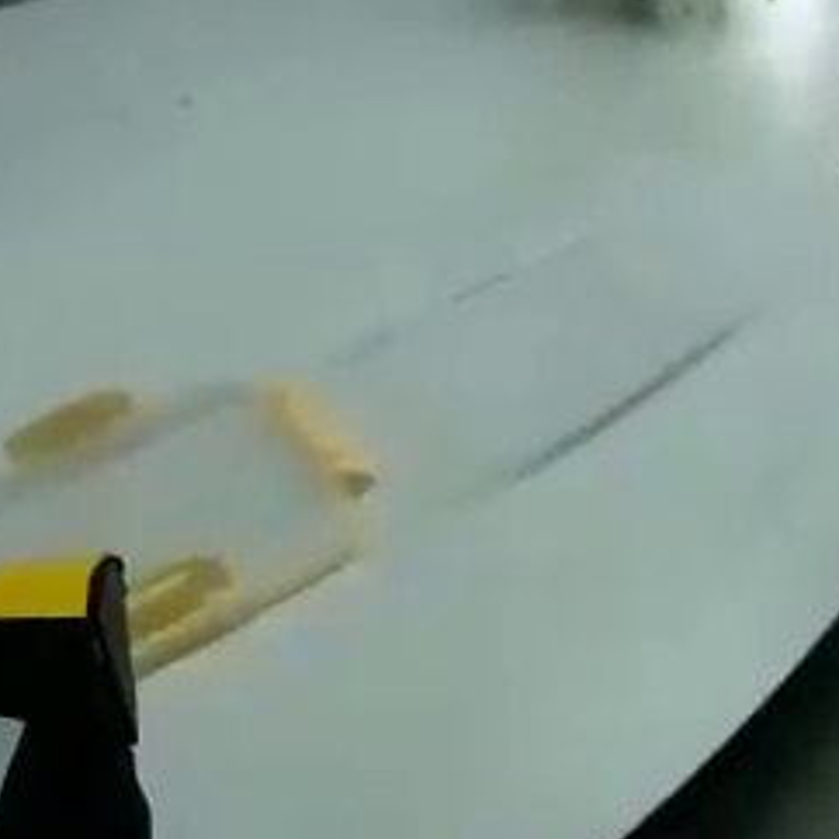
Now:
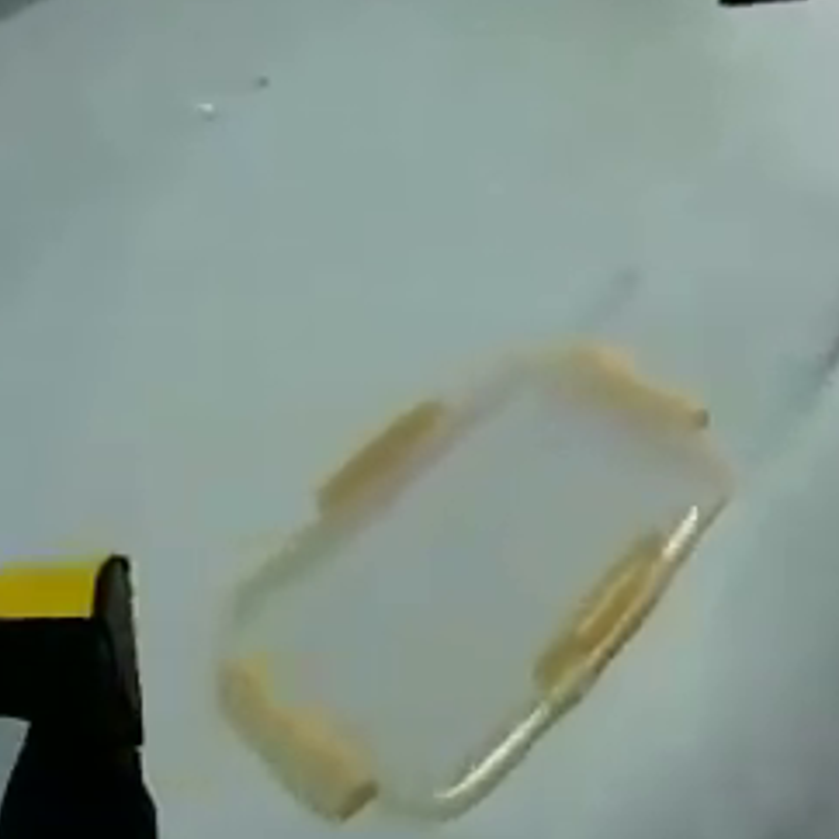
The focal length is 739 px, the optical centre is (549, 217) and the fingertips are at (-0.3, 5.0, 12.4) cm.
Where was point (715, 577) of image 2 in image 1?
[299, 627]
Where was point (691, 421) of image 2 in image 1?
[341, 480]
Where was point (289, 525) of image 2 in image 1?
out of view
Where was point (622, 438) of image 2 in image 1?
[286, 477]
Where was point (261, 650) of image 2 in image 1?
out of view
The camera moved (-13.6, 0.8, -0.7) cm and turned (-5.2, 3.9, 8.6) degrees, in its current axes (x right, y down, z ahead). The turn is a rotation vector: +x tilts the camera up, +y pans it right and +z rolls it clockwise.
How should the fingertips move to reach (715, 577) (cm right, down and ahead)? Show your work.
Same point in image 1: (299, 627)
Lens distortion: too large to triangulate
Depth by eye ~ 23.0 cm
Right of the camera ~ 5.8 cm
Down from the camera ~ 12.5 cm
Offset = (right, down, depth) - fingertips = (5.8, 12.5, 23.0) - (-0.3, 5.0, 12.4) = (6.1, 7.5, 10.6) cm
Would closing now pinch that exact spot? no
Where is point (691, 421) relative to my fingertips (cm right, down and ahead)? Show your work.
Same point in image 1: (341, 480)
Lens distortion: significant, but it mostly cancels in the depth
Corrected for the turn = (341, 480) rotated by (5.2, -3.9, -8.6) degrees = (330, 442)
Disparity in x = 330 - 691 = -361 px
Pixels from centre = 330 - 549 = -219 px
Depth = (focal length * move right - pixels from centre * move ahead) / disparity = (739 * (-13.6) - (-219) * (-0.7)) / (-361) = (-10050.4 - 153.3) / (-361) = -10203.7 / (-361) = 28.3 cm
Right of the camera ~ 5.7 cm
Down from the camera ~ 8.1 cm
Offset = (right, down, depth) - fingertips = (5.7, 8.1, 28.3) - (-0.3, 5.0, 12.4) = (6.0, 3.1, 15.9) cm
Would closing now pinch that exact spot? no
